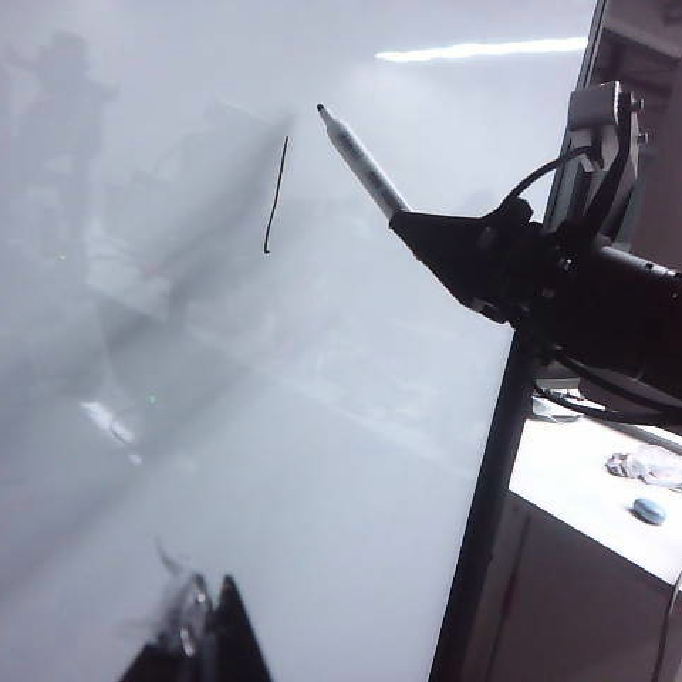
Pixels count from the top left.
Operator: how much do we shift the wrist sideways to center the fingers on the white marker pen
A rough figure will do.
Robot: 8 cm to the right
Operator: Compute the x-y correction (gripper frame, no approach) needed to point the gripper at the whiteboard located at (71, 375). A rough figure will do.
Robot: 12 cm to the left, then 14 cm down
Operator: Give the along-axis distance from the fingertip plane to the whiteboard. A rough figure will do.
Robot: 28 cm
